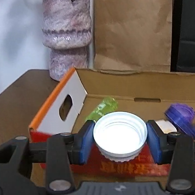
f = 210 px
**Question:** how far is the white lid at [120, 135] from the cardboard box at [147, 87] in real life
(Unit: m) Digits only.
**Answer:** 0.317

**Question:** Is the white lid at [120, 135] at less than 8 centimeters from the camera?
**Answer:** No

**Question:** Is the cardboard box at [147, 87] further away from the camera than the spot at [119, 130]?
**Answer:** Yes

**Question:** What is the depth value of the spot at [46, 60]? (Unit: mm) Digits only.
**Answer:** 649

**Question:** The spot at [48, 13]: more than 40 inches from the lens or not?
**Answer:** No

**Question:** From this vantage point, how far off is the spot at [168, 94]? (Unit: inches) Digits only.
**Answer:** 17.1

